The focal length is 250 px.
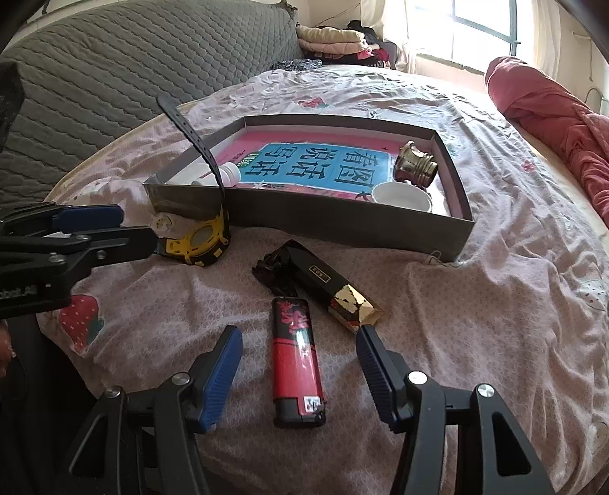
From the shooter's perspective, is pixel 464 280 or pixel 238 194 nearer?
pixel 464 280

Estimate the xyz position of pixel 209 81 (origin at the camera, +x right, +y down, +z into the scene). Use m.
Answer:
(-0.389, -0.702, 0.801)

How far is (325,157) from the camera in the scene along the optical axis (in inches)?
10.82

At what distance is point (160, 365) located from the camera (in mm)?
121

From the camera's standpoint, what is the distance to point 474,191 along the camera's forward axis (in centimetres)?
21.7

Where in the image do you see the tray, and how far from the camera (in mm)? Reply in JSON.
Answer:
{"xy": [344, 223], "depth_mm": 169}

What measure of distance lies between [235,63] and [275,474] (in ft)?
4.365

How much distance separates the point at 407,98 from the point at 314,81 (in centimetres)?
34.7

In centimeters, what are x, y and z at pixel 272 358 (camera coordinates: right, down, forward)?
(-1.7, 5.8, 11.8)

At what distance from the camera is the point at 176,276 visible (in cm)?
16.9

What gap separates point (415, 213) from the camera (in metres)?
0.145

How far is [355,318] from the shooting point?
0.131m

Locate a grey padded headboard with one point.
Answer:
(123, 74)

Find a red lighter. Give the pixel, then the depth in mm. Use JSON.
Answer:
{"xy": [297, 355], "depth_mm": 112}

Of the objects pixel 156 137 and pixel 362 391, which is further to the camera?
pixel 156 137

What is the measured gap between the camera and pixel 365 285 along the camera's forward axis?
154 millimetres

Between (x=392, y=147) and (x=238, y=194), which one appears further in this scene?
(x=392, y=147)

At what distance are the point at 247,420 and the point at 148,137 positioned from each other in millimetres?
568

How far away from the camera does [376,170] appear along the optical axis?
0.250m

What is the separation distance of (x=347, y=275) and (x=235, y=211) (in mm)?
103
